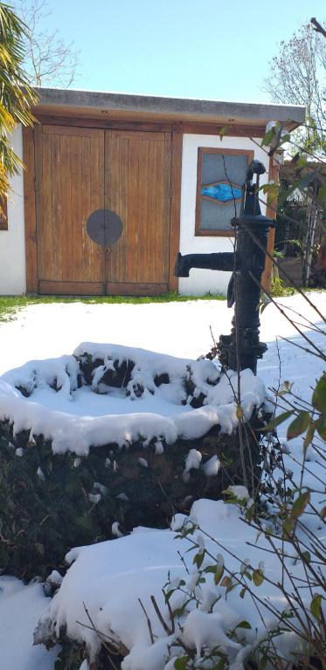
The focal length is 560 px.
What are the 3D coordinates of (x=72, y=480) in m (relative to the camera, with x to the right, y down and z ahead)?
(-0.30, 0.49, 1.90)

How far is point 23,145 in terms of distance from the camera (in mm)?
9086

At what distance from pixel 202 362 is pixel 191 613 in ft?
5.00

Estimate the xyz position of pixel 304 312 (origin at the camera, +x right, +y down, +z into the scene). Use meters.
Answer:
(2.08, -0.33, 8.27)

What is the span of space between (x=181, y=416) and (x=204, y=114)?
793 cm

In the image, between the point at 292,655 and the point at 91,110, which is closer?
the point at 292,655

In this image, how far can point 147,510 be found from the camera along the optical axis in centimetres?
200

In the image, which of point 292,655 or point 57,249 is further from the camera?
point 57,249

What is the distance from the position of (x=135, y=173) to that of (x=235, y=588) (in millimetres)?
8720

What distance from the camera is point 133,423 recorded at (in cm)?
194

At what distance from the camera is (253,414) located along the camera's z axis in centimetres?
214

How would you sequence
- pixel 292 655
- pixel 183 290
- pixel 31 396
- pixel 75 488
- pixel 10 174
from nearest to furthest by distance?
pixel 292 655 < pixel 75 488 < pixel 31 396 < pixel 10 174 < pixel 183 290

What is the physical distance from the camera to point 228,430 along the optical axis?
2.05 metres

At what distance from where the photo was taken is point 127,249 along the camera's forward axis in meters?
9.73

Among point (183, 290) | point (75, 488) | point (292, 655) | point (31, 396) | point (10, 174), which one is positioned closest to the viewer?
point (292, 655)

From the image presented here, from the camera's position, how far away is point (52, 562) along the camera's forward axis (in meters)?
2.03

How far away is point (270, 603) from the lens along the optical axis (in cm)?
134

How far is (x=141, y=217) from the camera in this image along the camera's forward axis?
9.63m

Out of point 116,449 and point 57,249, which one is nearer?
point 116,449

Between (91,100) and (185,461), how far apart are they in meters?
7.74

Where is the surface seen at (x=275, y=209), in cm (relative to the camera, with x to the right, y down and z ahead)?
(24, -27, 120)

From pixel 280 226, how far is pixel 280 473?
36.5 feet

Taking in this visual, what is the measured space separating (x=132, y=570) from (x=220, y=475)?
2.16ft
